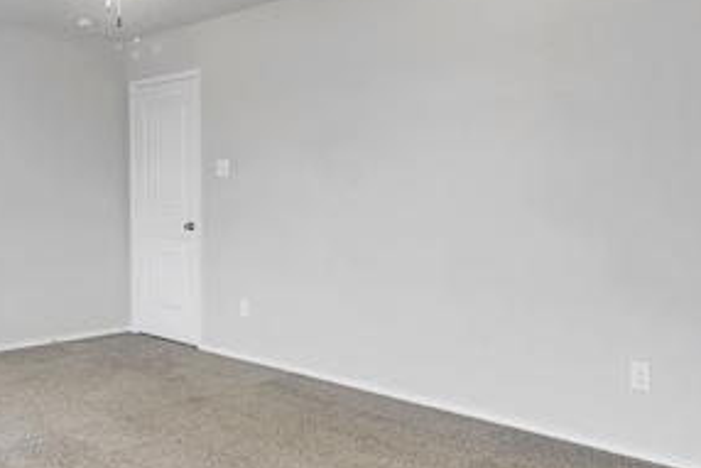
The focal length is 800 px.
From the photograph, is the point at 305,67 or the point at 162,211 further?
the point at 162,211

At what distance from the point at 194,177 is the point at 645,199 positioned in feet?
9.68

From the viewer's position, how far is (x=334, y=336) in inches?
187

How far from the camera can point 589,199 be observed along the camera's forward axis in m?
3.79

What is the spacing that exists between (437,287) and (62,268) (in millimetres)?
2800

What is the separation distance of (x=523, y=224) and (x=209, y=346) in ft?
7.92

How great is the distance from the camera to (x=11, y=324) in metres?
5.23

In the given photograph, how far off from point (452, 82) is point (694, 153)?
1.17 meters

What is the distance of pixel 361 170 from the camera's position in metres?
4.56

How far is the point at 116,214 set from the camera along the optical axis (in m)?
5.88

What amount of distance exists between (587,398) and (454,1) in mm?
1980

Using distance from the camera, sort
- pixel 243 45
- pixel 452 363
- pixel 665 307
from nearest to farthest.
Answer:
1. pixel 665 307
2. pixel 452 363
3. pixel 243 45

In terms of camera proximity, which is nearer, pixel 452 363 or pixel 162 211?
pixel 452 363

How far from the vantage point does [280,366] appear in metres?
5.03

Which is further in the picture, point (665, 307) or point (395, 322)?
point (395, 322)

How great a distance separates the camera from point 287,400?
4.30 meters

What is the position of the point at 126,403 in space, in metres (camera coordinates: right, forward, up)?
(-1.19, 4.09, -0.90)

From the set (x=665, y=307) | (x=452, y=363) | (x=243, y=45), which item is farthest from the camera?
(x=243, y=45)

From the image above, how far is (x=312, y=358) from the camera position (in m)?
4.86

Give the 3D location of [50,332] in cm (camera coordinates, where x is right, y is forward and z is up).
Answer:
(-217, 548, -72)

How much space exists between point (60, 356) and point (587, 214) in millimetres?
3316

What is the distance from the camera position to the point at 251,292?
5178mm

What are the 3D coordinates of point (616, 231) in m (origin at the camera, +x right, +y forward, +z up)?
(1.09, 3.72, 0.01)
